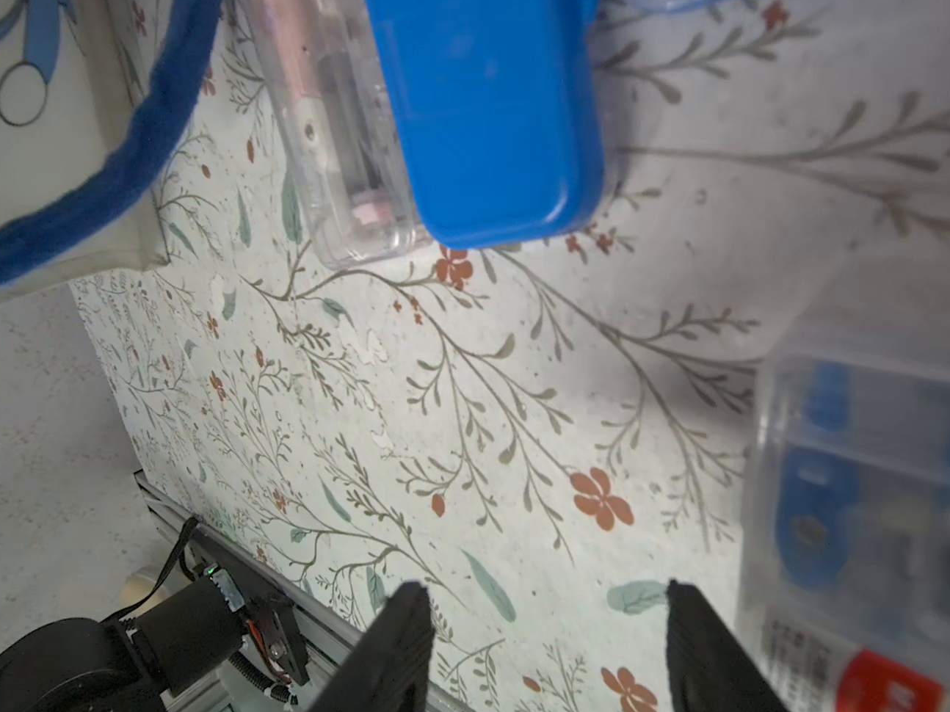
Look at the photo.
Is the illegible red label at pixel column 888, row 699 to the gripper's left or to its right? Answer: right
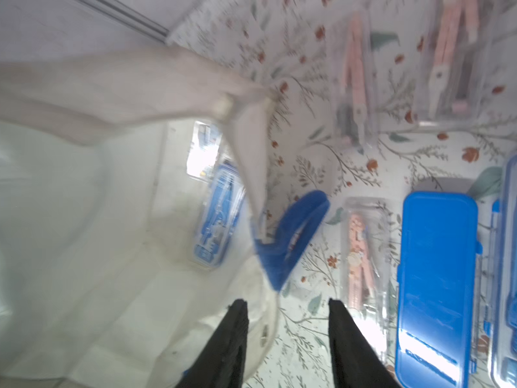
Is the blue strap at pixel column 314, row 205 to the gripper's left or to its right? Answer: right
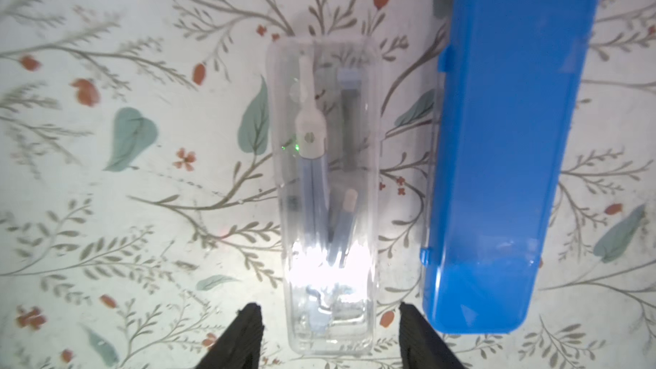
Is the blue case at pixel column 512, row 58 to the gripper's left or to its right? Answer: right
